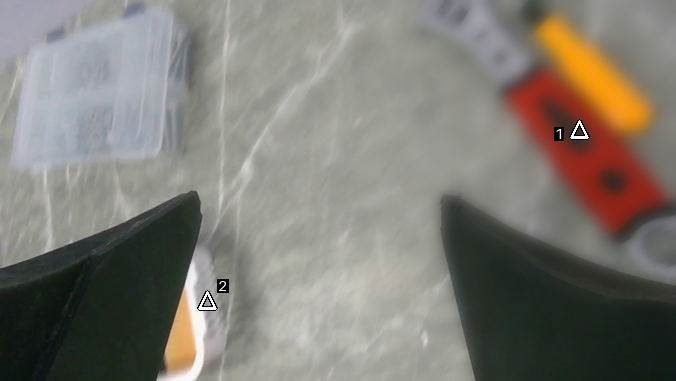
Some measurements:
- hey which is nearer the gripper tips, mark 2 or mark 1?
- Mark 1.
